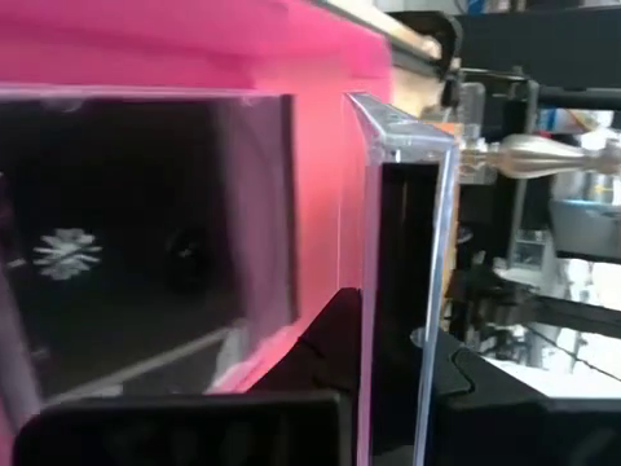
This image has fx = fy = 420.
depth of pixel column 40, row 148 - 12 cm
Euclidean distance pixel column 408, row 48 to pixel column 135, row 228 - 35 cm
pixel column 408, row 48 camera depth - 40 cm
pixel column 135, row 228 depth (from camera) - 15 cm
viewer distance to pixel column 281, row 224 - 22 cm
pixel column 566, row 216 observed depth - 117 cm
